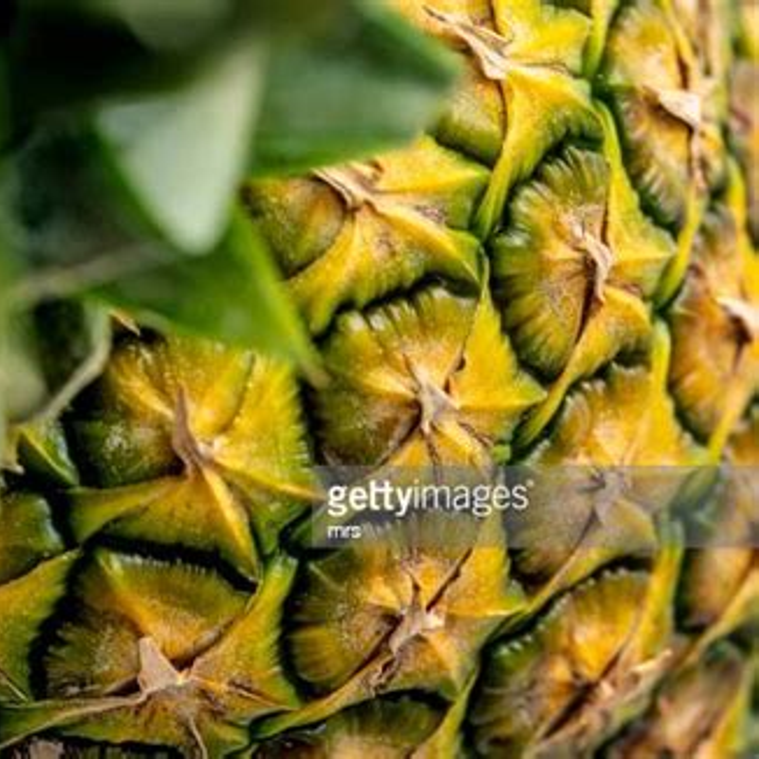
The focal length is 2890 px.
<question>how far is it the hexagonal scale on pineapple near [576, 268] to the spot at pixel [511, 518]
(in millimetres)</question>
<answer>roughly 25 millimetres</answer>
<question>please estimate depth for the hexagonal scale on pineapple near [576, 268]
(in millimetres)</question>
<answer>The hexagonal scale on pineapple near [576, 268] sits about 277 millimetres away.</answer>
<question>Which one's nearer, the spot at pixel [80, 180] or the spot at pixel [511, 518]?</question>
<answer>The spot at pixel [80, 180], it seems.</answer>
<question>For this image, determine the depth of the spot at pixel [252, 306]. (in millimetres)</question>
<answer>223 millimetres or so.</answer>
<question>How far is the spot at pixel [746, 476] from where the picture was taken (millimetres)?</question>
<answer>The spot at pixel [746, 476] sits about 312 millimetres away.</answer>
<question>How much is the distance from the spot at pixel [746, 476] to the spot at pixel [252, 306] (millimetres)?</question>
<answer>Straight line: 107 millimetres.</answer>
